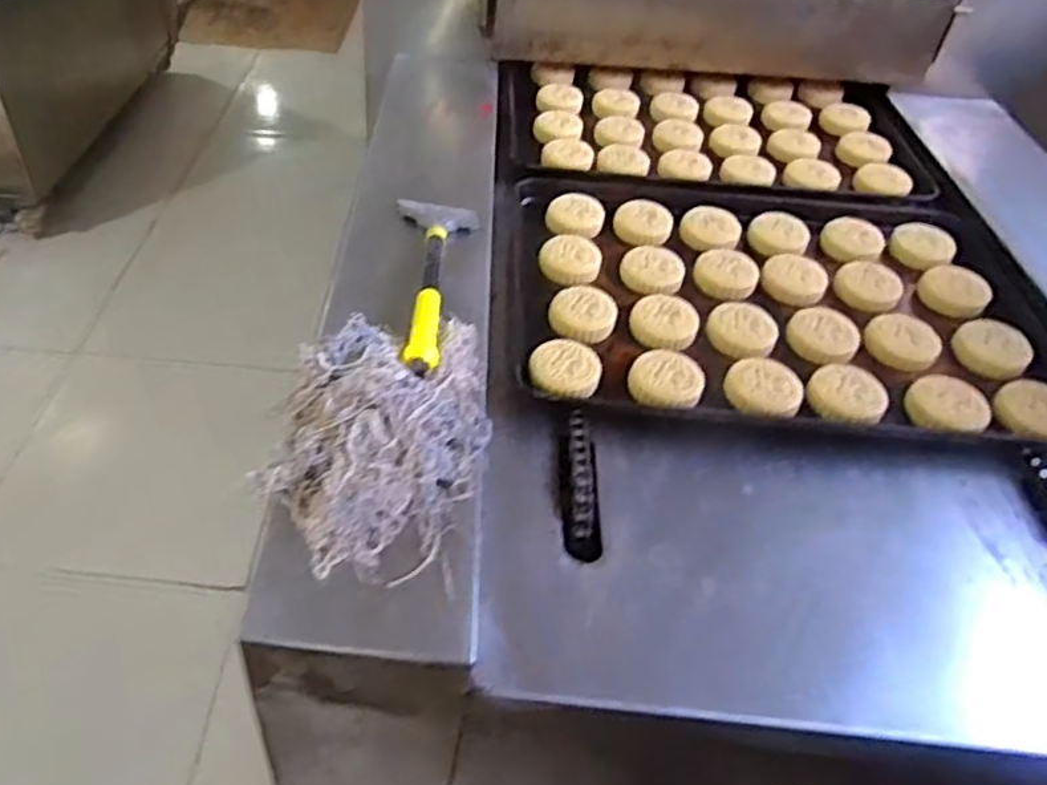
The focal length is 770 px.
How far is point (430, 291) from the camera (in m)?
0.819
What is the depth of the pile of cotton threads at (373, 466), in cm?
68.9
